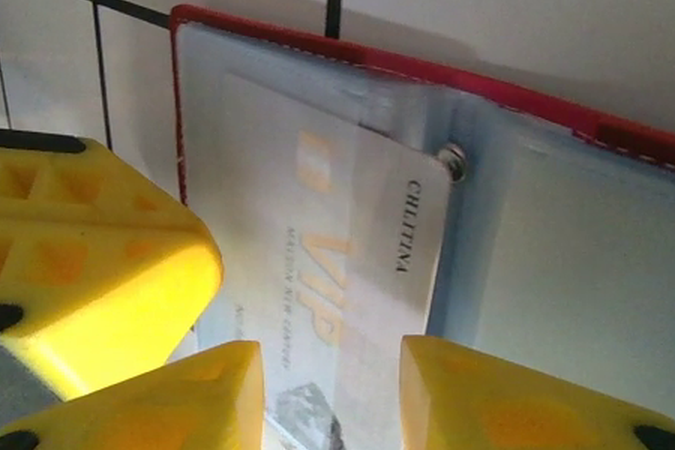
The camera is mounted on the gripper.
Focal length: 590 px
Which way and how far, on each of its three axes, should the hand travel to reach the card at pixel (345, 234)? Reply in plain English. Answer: 0.3 cm right, 1.0 cm up and 2.2 cm forward.
